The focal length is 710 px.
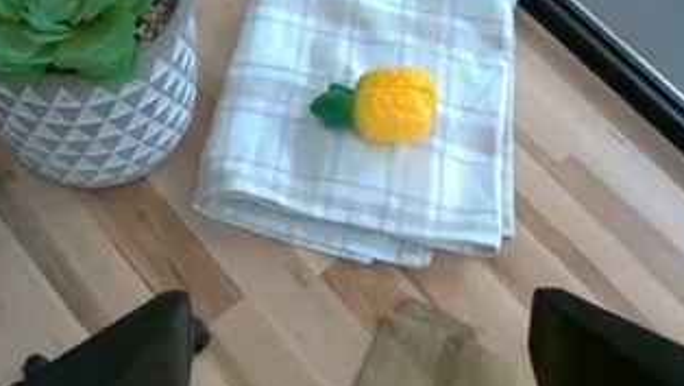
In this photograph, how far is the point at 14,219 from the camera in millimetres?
435

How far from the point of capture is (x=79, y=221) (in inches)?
17.39

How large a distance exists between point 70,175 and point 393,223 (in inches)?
8.00

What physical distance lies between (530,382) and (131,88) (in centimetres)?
29.6

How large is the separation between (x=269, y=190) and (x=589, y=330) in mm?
362

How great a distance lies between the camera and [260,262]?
0.450m

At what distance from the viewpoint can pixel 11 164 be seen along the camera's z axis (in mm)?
449

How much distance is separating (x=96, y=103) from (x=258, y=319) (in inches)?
6.46

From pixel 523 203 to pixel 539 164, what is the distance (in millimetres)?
35

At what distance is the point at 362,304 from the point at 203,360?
10.5cm

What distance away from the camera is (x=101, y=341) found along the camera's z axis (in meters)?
0.085

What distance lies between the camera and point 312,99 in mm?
480

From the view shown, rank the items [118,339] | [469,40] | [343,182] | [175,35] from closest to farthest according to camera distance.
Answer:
[118,339] → [175,35] → [343,182] → [469,40]

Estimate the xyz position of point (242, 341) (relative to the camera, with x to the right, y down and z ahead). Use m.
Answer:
(-0.061, 0.090, 0.428)

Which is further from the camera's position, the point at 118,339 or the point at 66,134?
the point at 66,134

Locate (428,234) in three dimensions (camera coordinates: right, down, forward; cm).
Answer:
(5.4, 2.6, 45.6)

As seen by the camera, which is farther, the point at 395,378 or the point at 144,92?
the point at 395,378

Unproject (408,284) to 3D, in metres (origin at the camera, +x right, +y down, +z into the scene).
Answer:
(0.042, 0.059, 0.461)

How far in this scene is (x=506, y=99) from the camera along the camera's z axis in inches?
20.09

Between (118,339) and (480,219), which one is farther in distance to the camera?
(480,219)

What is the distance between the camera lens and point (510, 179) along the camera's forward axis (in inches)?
19.37

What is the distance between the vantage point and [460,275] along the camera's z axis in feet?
1.540

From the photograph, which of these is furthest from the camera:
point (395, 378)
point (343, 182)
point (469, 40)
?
point (469, 40)
